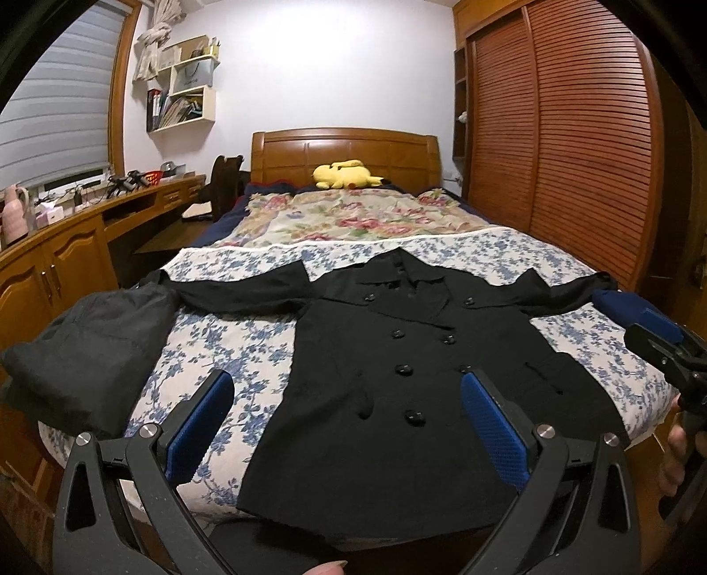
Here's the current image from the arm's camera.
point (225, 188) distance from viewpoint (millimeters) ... 1318
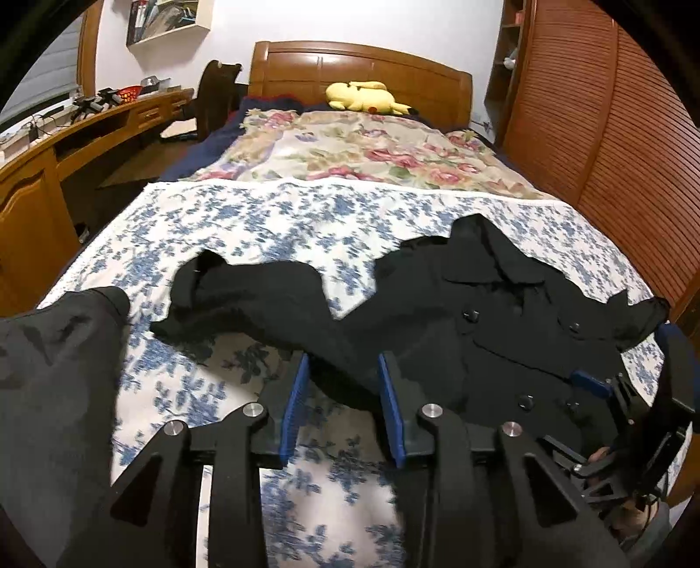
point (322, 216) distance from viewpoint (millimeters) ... 409
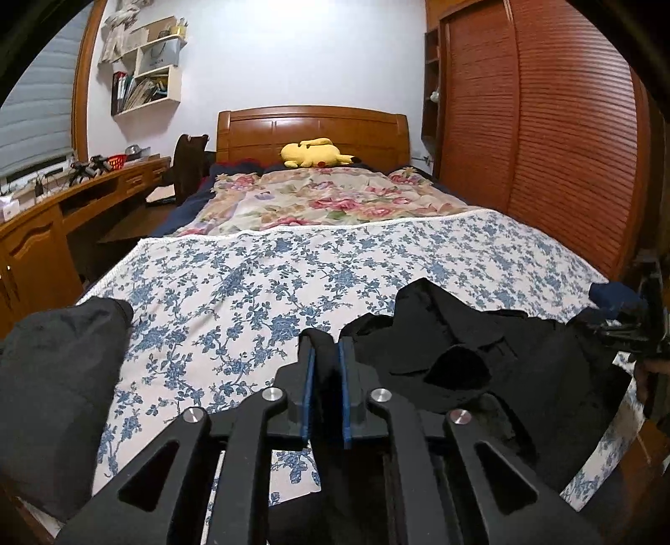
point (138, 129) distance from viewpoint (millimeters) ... 1255
